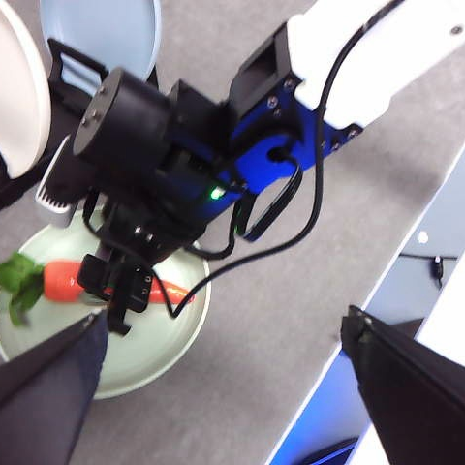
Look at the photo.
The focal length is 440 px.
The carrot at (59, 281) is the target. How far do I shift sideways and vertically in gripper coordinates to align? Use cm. The alignment correction needed for the carrot at (59, 281) in gripper coordinates is 15.7 centimeters to the left and 11.6 centimeters down.
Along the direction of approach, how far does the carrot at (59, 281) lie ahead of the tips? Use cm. The forward offset of the carrot at (59, 281) from the gripper's fingertips along the gripper's axis is 25.7 centimeters.
